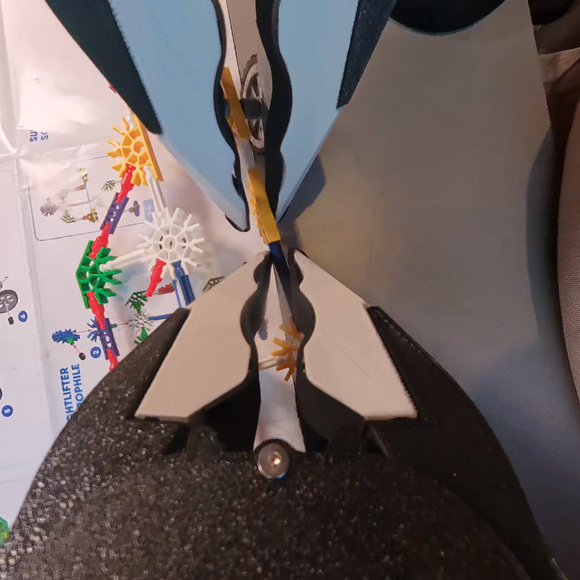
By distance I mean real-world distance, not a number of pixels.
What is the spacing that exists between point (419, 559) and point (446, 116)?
209 mm

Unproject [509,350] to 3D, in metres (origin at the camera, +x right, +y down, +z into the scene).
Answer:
(0.127, 0.035, 0.166)

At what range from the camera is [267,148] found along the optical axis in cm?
11.7

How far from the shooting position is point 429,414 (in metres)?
0.066

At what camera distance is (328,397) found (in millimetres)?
68

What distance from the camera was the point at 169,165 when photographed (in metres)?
0.171

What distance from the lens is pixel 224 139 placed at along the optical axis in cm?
9.8

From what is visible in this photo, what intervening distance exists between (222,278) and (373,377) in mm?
118

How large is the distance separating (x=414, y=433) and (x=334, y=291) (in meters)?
0.054

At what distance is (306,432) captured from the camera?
0.541ft

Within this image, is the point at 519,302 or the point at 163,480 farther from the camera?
the point at 519,302

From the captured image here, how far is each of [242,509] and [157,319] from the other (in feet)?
0.468

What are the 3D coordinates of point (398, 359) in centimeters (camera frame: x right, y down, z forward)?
(3.0, 1.9, 7.9)

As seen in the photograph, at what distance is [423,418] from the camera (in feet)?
0.214

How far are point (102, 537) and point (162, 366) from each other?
3.7cm

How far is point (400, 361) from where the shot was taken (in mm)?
79

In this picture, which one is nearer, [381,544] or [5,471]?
[381,544]

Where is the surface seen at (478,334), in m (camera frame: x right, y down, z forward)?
(0.110, 0.026, 0.167)

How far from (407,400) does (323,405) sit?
0.020 metres

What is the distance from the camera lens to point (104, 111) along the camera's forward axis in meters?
0.172

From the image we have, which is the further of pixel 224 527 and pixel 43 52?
pixel 43 52
